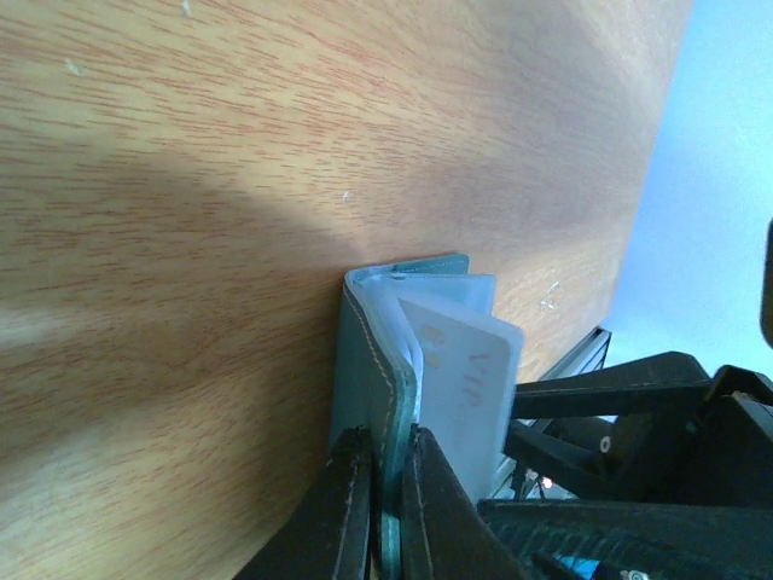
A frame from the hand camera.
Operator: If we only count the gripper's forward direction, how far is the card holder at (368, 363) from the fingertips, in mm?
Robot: 15
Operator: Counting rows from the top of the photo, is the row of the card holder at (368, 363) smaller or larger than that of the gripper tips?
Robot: smaller
